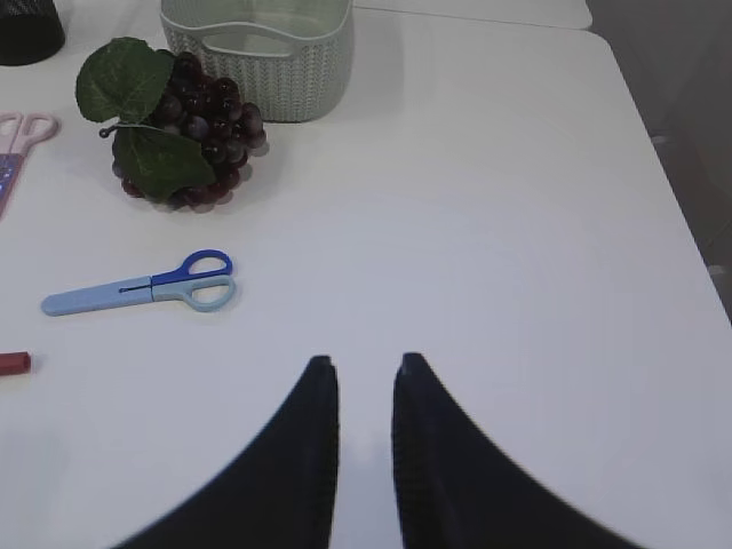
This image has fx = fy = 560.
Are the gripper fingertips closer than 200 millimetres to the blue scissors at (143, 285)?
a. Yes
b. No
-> b
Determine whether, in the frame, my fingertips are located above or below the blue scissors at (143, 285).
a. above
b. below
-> b
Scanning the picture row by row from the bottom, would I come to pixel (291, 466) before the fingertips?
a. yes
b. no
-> a
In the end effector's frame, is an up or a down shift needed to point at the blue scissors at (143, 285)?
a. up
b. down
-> b
